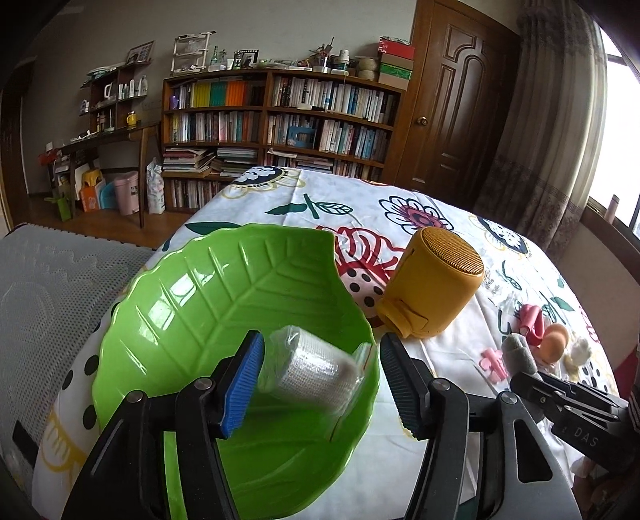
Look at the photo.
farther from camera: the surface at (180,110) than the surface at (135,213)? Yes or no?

no

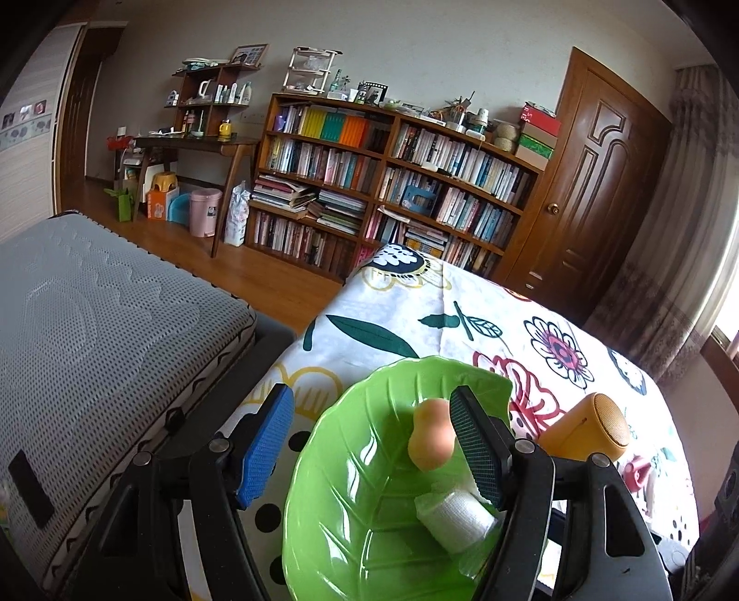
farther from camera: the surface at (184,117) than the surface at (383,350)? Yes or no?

yes

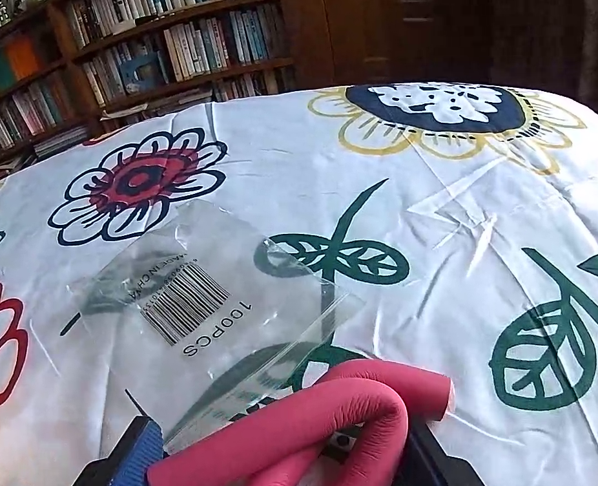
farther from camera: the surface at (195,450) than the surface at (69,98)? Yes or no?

no

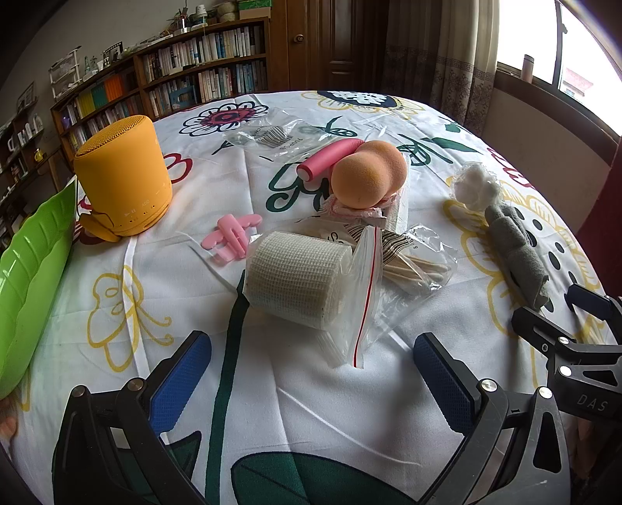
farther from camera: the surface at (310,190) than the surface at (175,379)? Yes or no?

yes

